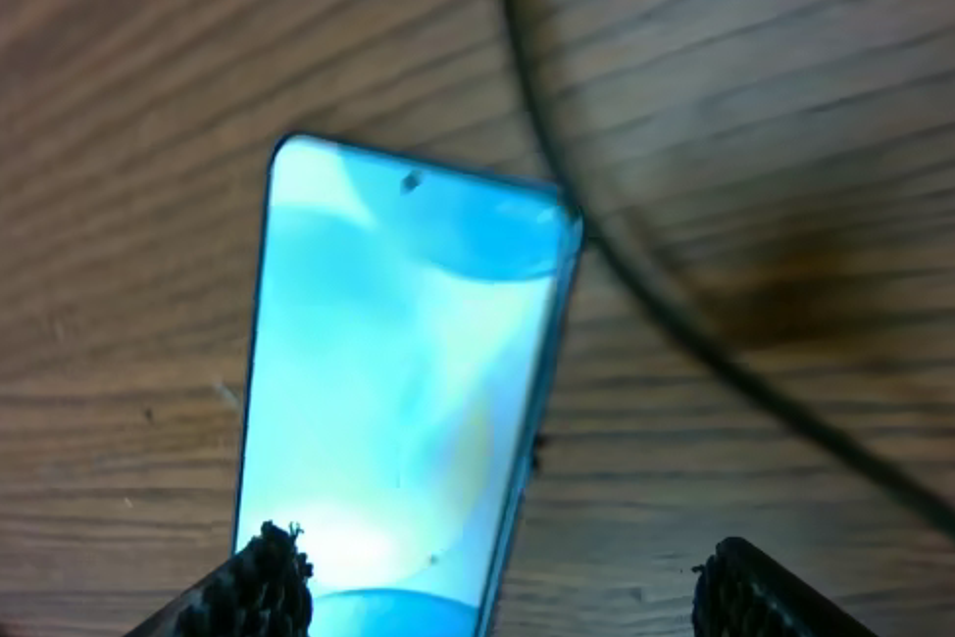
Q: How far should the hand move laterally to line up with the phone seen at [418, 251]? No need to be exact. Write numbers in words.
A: left two centimetres
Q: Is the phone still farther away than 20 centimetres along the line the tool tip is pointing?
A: no
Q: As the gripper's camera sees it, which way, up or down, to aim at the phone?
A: up
